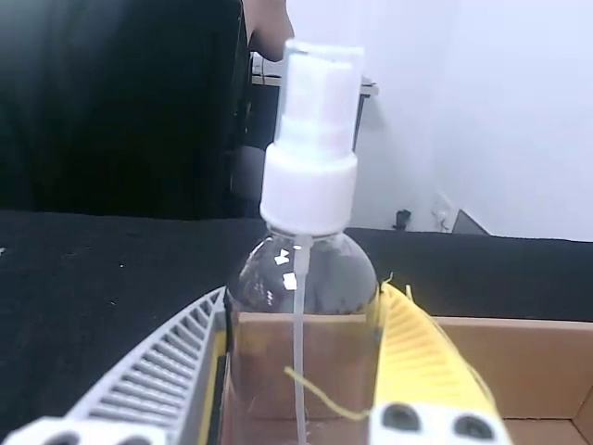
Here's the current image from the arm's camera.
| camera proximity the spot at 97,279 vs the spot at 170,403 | The spot at 170,403 |
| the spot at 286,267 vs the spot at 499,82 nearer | The spot at 286,267 |
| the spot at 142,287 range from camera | 26.6 cm |
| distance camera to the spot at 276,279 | 10.7 cm |
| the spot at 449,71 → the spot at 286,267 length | 136.4 cm |
